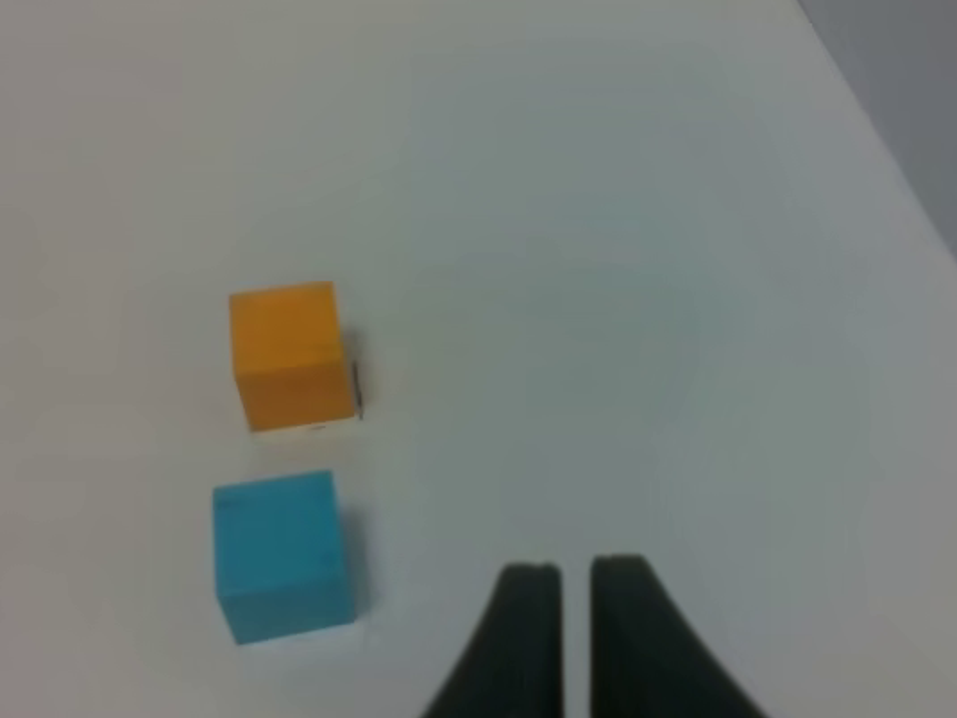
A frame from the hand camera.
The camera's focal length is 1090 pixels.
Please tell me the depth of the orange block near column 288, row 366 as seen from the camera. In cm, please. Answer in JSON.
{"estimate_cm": 41.0}
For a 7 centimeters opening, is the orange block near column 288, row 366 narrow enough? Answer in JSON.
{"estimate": true}
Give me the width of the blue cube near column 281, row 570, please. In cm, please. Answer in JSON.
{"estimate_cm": 4.1}
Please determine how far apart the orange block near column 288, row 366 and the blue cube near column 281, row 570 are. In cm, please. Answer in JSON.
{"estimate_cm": 8.4}
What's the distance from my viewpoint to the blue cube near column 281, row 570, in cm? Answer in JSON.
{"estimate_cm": 35.8}
